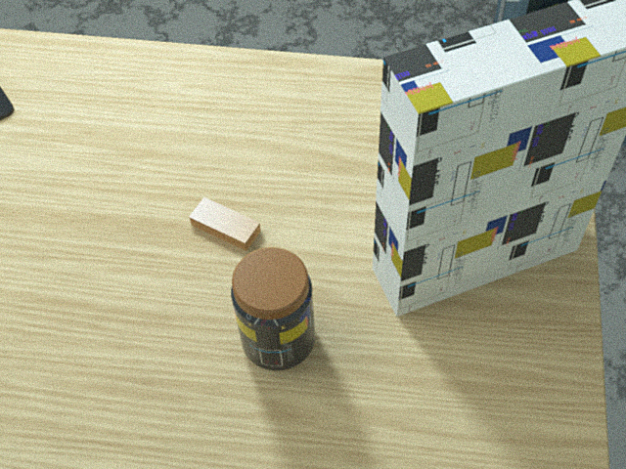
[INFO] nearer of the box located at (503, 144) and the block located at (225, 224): The box
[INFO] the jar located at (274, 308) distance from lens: 695 mm
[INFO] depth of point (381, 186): 715 mm
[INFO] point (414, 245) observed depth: 716 mm
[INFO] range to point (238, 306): 717 mm
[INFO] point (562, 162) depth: 699 mm
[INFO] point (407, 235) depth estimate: 699 mm
